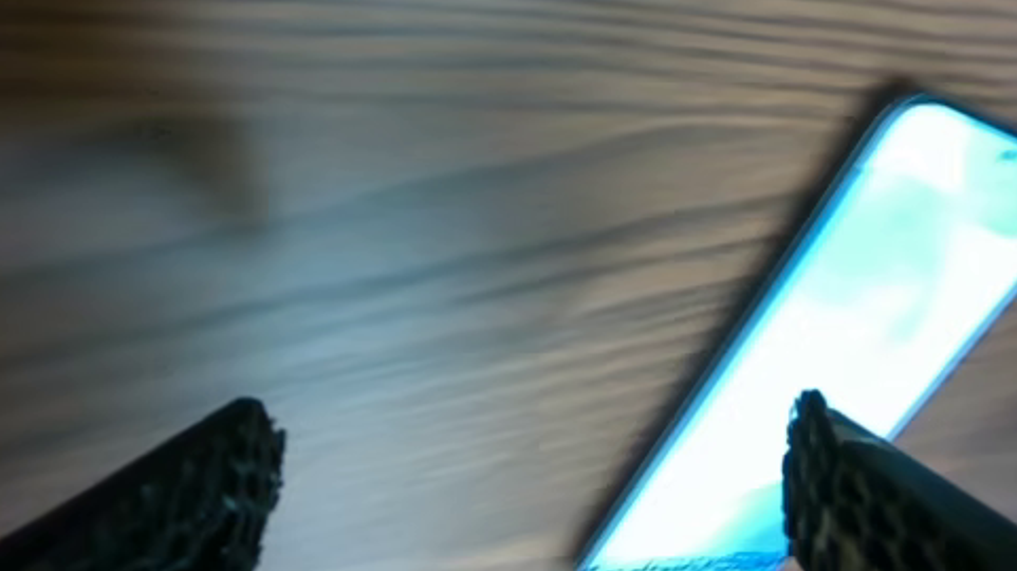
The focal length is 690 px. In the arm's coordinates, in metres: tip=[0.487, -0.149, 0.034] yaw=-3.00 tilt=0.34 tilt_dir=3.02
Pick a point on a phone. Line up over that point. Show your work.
Phone: pixel (954, 201)
Where the gripper would land: (467, 270)
Offset right in the image ~ 0.104 m
Offset up in the image ~ 0.001 m
Image right, in the arm's axes = (cos(yaw), sin(yaw)) = (cos(-3.00), sin(-3.00)) = (-0.990, -0.141)
Image up, in the arm's axes = (-sin(yaw), cos(yaw)) = (0.141, -0.990)
Move = offset right * image right + offset up * image up = 0.104 * (-0.990, -0.141) + 0.001 * (0.141, -0.990) = (-0.103, -0.016) m
Target = tip + move = (0.487, -0.149) + (-0.103, -0.016) = (0.384, -0.165) m
Distance to move = sqrt((-0.103)**2 + (-0.016)**2) = 0.104 m
Lined up before moving (within 0.02 m)? 0.104 >= 0.02, so no
